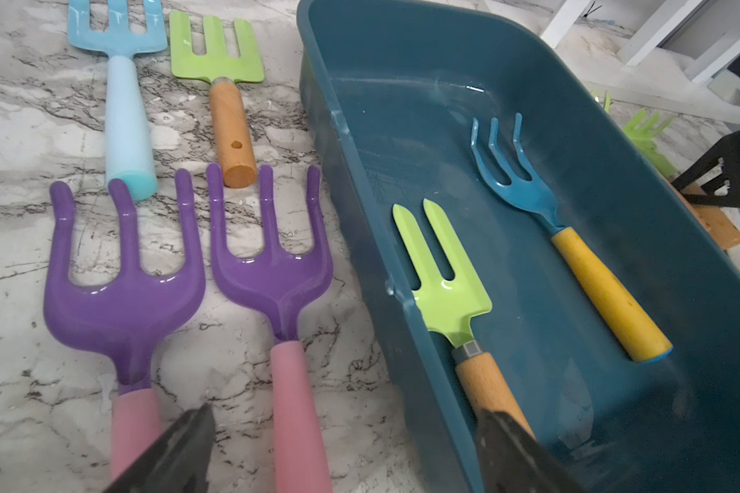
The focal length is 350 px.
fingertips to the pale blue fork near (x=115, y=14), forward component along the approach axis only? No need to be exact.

253 millimeters.

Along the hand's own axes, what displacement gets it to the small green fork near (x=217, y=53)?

Left 103 millimeters, then up 76 millimeters, then forward 253 millimeters.

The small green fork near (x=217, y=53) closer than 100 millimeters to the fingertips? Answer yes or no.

No.

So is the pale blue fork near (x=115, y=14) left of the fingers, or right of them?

Left.

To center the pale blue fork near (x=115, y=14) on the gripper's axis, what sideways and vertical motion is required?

Left 178 millimeters, then up 102 millimeters.

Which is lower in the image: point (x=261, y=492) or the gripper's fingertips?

Point (x=261, y=492).

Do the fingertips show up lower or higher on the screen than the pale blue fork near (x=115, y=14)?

Lower.

